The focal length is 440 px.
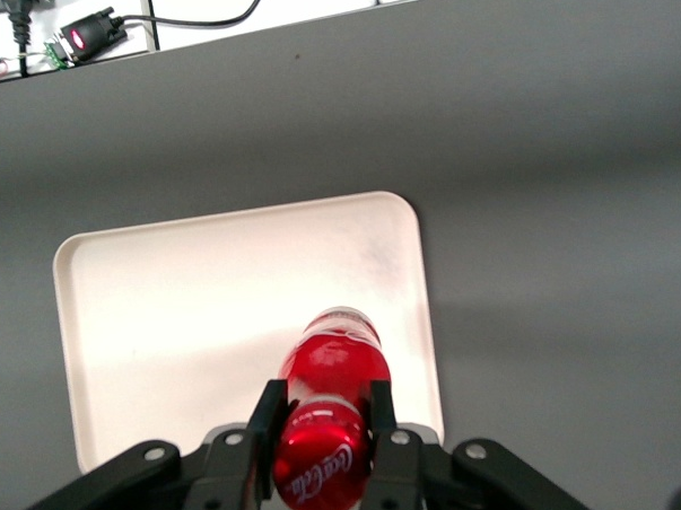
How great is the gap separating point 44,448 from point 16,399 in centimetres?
5.9

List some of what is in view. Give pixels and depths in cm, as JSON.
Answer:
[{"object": "coke bottle", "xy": [324, 437], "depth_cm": 10.9}]

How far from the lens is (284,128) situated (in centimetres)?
43.4

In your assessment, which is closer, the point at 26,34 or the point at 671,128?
the point at 671,128

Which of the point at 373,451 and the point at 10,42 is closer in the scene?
the point at 373,451

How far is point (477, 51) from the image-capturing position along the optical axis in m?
0.416

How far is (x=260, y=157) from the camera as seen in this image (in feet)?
1.433

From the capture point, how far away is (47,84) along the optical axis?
1.498 feet

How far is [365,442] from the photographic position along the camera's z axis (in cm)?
11.2

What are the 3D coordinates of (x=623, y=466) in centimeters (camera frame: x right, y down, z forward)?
(27.1, 20.3, 40.6)

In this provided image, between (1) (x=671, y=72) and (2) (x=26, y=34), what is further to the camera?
(2) (x=26, y=34)

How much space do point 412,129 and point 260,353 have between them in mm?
269

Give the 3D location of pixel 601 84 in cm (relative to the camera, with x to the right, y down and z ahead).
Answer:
(24.8, -16.3, 40.5)

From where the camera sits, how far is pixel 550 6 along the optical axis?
1.341 ft

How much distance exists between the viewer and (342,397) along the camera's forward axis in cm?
13.3

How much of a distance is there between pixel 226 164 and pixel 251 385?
0.224 m

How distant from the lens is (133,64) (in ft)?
1.471

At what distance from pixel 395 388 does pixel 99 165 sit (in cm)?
37.8
